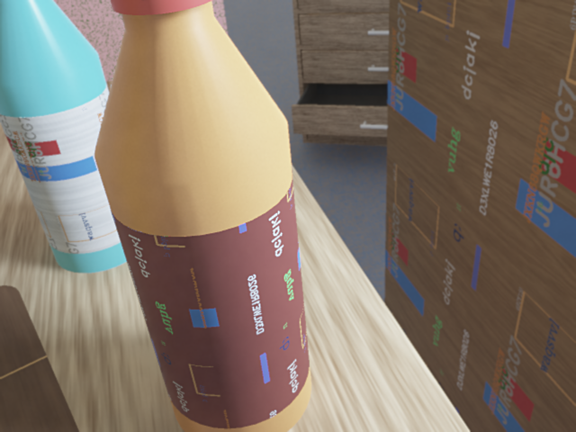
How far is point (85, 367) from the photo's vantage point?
0.275 m

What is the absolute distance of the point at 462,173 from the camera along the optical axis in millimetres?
612

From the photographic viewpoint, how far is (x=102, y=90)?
299 millimetres

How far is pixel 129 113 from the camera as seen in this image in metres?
0.160

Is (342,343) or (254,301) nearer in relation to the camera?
(254,301)

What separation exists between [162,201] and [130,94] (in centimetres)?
3.1

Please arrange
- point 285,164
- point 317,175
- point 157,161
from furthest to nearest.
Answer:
point 317,175
point 285,164
point 157,161

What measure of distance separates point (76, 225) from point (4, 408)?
102 millimetres

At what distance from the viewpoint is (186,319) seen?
0.621ft

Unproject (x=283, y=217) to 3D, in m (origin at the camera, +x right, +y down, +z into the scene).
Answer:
(-0.002, 0.000, 0.186)

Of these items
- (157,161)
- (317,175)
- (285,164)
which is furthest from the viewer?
(317,175)

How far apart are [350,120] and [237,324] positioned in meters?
1.598

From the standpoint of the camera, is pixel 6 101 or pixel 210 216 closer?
pixel 210 216

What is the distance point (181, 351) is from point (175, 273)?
38 mm

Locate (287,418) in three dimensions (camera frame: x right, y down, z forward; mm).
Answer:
(0, 83, 232)

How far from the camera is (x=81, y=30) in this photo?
58.0 centimetres

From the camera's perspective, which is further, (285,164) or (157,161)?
(285,164)

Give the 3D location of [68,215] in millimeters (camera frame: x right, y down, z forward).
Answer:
(-122, 0, 313)

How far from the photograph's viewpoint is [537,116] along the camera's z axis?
47.2 cm

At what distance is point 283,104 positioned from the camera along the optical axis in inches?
92.34

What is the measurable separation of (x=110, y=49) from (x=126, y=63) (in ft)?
1.575

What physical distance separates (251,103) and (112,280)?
7.81 inches

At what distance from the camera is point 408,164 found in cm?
73.9
